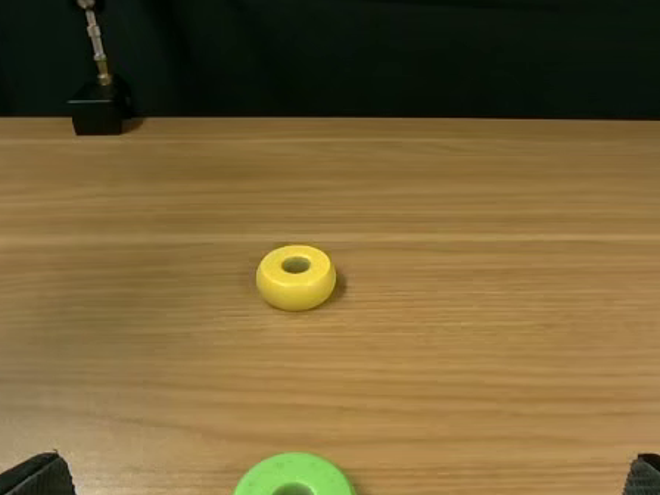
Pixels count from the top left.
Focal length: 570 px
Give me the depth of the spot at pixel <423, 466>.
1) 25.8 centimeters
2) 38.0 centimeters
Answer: 1)
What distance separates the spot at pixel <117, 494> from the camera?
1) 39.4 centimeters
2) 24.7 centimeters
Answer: 2)
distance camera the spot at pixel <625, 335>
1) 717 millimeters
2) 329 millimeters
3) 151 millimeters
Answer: 2)
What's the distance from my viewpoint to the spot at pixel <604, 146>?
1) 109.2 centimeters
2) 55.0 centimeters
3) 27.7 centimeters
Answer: 2)
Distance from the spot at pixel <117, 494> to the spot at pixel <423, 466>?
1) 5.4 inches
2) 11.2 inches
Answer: 1)
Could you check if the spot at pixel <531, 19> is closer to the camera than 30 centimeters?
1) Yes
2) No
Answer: 2)
